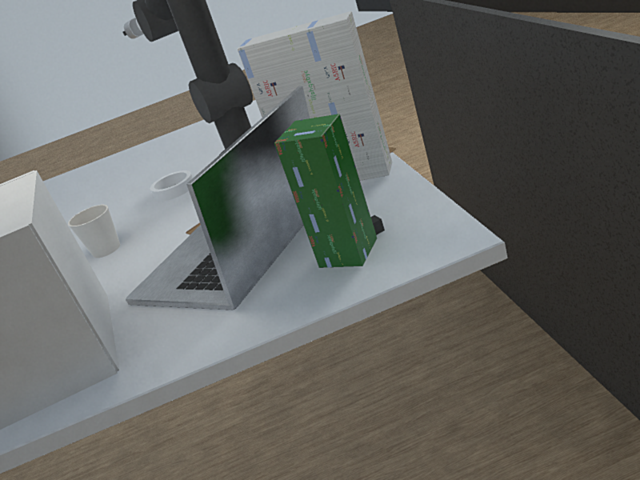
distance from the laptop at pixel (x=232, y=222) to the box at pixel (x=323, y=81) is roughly 1 foot
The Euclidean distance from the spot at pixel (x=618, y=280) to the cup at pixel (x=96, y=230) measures 3 feet.
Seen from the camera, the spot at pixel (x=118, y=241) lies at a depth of 4 feet.
